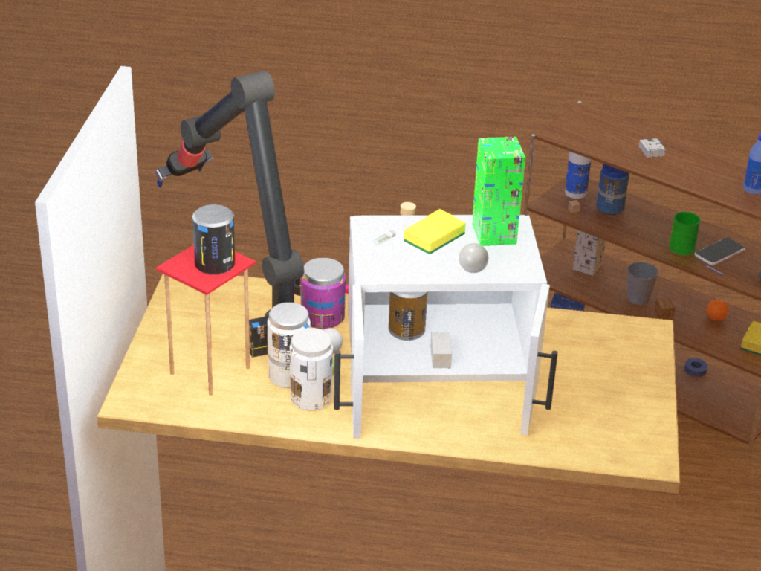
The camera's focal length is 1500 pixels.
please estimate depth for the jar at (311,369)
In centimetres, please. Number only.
275
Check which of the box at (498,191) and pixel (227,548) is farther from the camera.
pixel (227,548)
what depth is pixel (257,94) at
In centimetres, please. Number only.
280
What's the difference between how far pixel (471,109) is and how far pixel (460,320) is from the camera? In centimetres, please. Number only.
279
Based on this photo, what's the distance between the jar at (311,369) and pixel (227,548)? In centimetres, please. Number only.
121
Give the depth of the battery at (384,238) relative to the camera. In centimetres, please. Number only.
287
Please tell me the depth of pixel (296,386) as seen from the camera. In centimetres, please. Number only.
278
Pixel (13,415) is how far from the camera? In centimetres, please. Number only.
422
